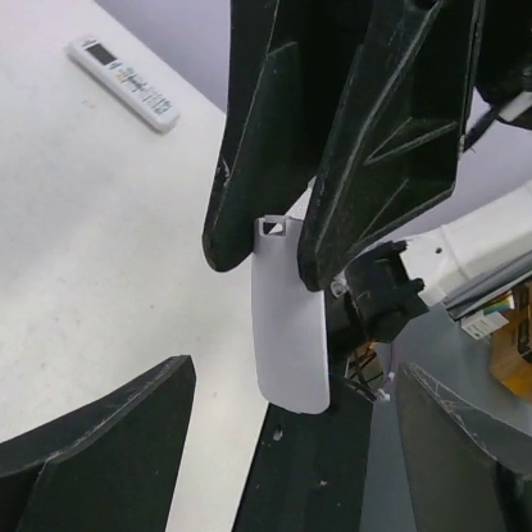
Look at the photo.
<question>Suppose a gap were cut just big enough for the white remote to drop through. Could the thin white battery cover located at <290, 321> be dropped through it?</question>
<answer>yes</answer>
<question>Would the white remote appear on the right or left if this photo were shown mirrored?</question>
<answer>right</answer>
<question>Poking the white remote so it moves away from the image's vertical centre line: right or left side?</question>
<answer>right</answer>
